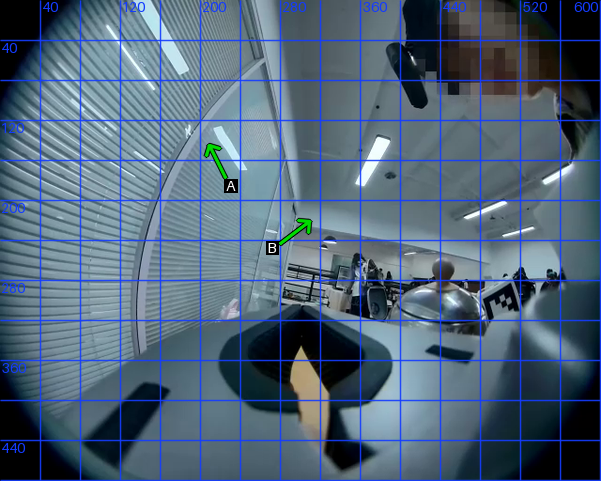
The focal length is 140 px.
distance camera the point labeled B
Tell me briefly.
The point labeled B sits 3.58 m from the camera.
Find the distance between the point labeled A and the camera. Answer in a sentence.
The scene depth at the point labeled A is 0.48 m.
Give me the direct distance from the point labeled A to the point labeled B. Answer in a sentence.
The segment joining the point labeled A and the point labeled B has a length of 3.16 m.
